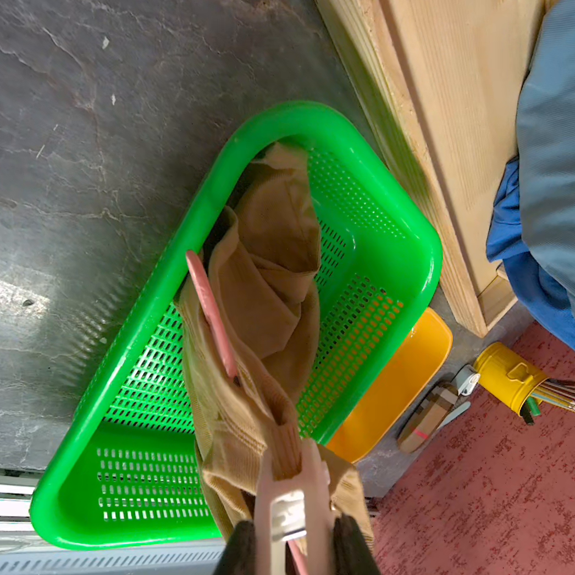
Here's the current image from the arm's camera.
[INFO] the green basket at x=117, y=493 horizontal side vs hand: Left.
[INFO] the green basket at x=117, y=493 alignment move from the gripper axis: Left 0.168 metres; down 0.203 metres.
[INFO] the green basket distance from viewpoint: 0.352 metres.
